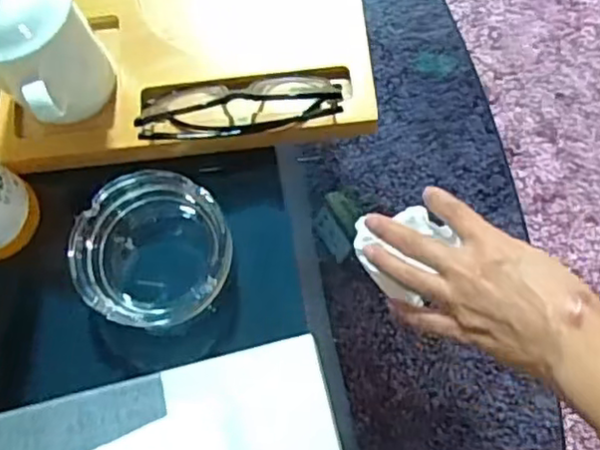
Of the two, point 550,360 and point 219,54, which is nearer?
point 550,360

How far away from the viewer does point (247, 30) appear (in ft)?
1.74

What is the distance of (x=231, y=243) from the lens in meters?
0.49

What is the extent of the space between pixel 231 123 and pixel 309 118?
6.1 cm

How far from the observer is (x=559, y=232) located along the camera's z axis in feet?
3.02

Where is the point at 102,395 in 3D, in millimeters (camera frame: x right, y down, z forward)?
(-117, 101, 401)

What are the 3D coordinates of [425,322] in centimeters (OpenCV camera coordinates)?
(7.7, 6.0, 40.7)

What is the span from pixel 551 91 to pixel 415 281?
2.304 ft

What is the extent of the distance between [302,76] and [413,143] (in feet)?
1.70

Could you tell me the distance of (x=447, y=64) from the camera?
100.5 cm

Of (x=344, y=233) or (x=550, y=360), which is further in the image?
(x=344, y=233)

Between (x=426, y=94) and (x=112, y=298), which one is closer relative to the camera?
(x=112, y=298)

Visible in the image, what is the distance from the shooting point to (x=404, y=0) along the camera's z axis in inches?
41.87

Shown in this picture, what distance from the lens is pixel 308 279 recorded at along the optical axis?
0.99m

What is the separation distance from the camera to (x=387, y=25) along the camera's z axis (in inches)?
41.16

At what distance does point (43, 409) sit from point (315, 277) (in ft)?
2.01

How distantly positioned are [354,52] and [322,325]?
1.792 ft

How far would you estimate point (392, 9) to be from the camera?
41.63 inches

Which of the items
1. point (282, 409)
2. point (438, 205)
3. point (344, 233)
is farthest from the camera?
point (344, 233)

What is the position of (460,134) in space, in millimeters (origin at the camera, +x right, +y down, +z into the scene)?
(241, -136, 971)

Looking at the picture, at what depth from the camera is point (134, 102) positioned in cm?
50.4

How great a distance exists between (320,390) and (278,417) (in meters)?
0.03

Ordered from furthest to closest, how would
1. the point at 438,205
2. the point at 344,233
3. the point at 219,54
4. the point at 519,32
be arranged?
the point at 519,32
the point at 344,233
the point at 219,54
the point at 438,205
